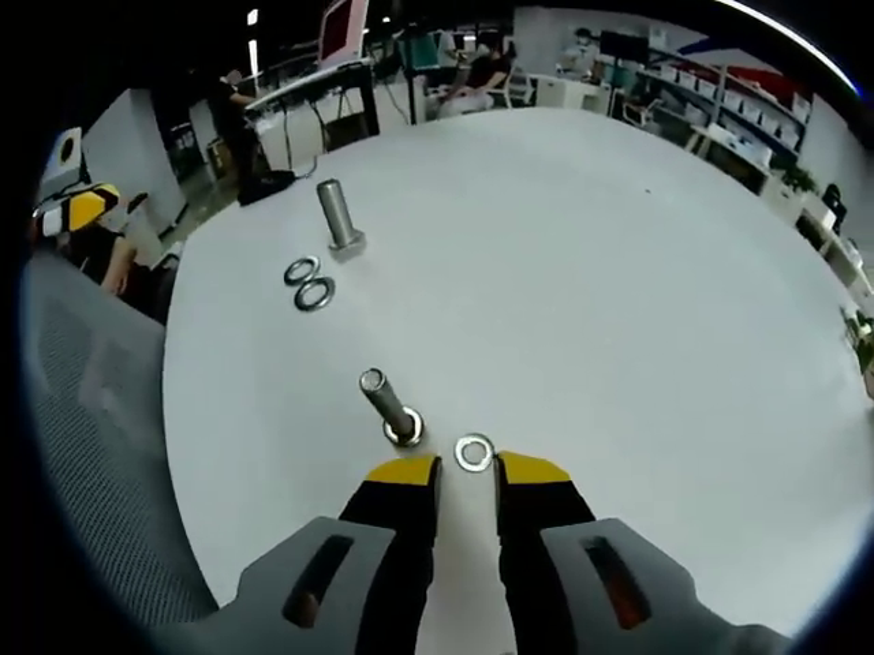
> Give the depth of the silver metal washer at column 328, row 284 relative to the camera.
21.0 centimeters.
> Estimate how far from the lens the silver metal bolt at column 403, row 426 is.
12.1 centimeters.
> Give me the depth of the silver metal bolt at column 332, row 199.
19.1 centimeters.
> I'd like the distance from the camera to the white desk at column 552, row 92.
225.5 centimeters.
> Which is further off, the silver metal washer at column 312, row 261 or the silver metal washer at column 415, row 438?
The silver metal washer at column 312, row 261.
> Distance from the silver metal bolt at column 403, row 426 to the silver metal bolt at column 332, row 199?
17.3 centimeters.
